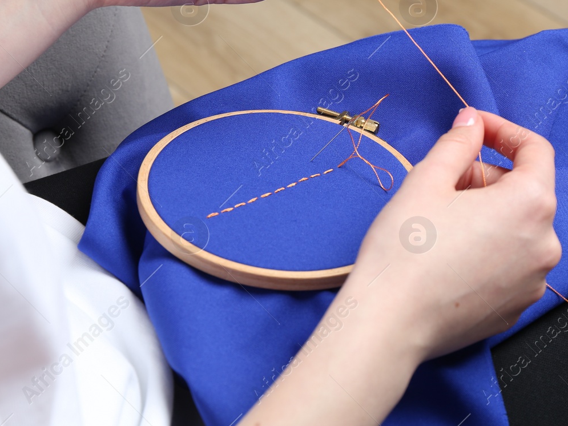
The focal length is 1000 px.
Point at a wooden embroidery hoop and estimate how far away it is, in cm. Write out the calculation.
Location: (221, 262)
Endpoints: (136, 200), (350, 265)
Size in pixels = √((350 − 136)² + (265 − 200)²) = 224 px
True size ≈ 11.8 cm
Depth = focal length × true size / size in pixels = 1000 × 11.8 / 224 = 52.7 cm
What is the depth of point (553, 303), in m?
0.57
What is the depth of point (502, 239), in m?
0.50
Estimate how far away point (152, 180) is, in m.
0.57
